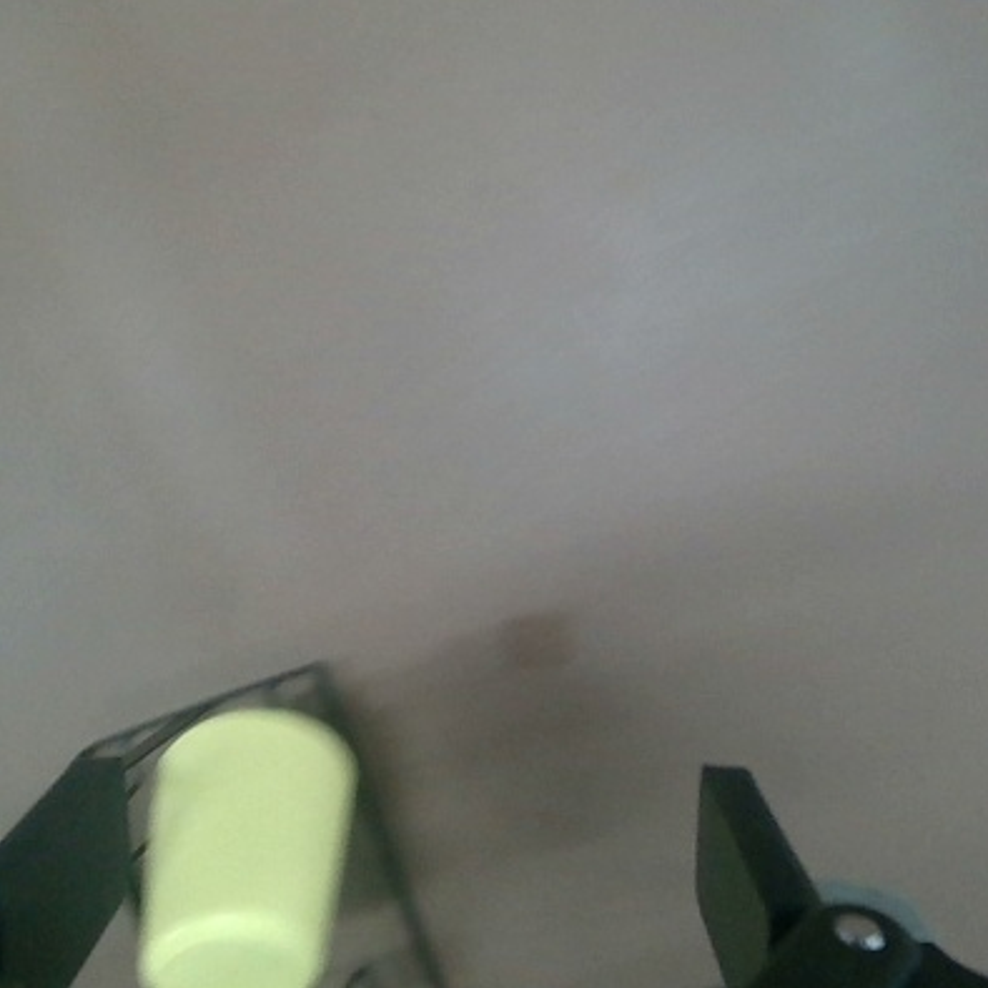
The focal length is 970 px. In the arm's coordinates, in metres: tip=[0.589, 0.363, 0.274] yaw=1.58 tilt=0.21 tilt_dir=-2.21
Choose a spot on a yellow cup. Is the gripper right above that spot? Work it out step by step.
Yellow cup: at (259, 781)
Where the gripper would land: (558, 568)
Offset right in the picture ~ -0.096 m
Offset up in the picture ~ -0.060 m
Picture right, in the arm's axes = (cos(yaw), sin(yaw)) = (cos(1.58), sin(1.58)) = (-0.009, 1.000)
Picture up, in the arm's axes = (-sin(yaw), cos(yaw)) = (-1.000, -0.009)
Move = offset right * picture right + offset up * picture up = -0.096 * (-0.009, 1.000) + (-0.060) * (-1.000, -0.009) = (0.061, -0.095) m
Target = tip + move = (0.589, 0.363) + (0.061, -0.095) = (0.650, 0.268) m
Length of the move = sqrt(0.061**2 + (-0.095)**2) = 0.113 m
Lined up (within 0.02 m)? 0.113 >= 0.02, so no
